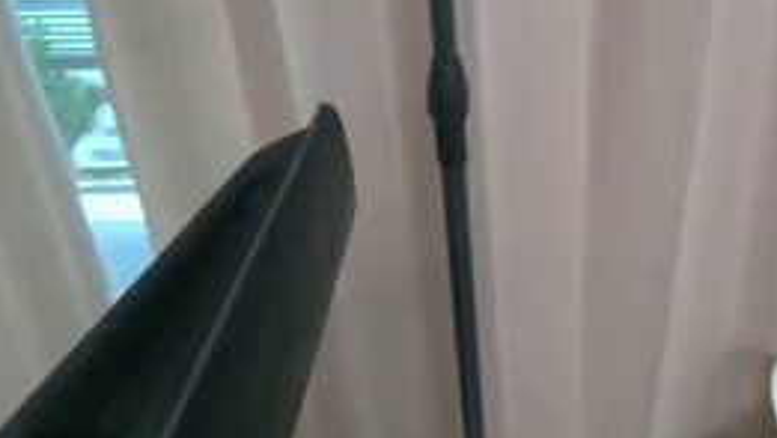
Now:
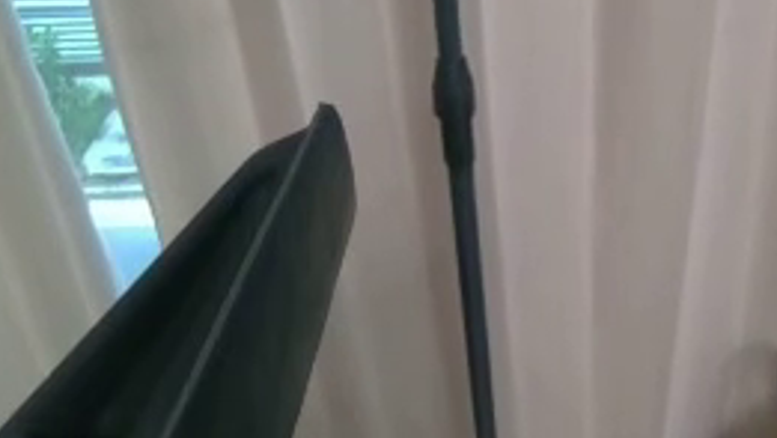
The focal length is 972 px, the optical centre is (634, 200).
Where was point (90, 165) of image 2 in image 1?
[79, 159]
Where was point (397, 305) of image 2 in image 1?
[387, 304]
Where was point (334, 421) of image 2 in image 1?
[322, 420]
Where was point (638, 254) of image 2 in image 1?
[629, 257]
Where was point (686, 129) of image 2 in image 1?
[679, 133]
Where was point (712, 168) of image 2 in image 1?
[705, 172]
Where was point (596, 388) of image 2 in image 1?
[586, 391]
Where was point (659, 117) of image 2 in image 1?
[652, 121]
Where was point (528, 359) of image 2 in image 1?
[518, 360]
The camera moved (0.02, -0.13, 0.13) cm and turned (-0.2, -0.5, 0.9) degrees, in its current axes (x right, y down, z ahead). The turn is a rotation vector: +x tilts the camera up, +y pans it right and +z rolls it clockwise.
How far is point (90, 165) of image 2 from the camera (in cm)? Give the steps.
Match in image 1: (79, 159)
Lens distortion: small
With the camera's turn undone = (79, 159) rotated by (0.2, 0.5, -0.9) degrees = (90, 164)
Disparity in y = 164 − 165 = -1 px, too small to triangulate
Depth ≈ 101.0 cm
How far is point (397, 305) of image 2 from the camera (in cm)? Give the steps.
Match in image 1: (387, 304)
Lens distortion: small
With the camera's turn undone = (387, 304) rotated by (0.2, 0.5, -0.9) degrees = (398, 304)
Disparity in x = 398 − 397 = 1 px, too small to triangulate
Depth ≈ 117.8 cm
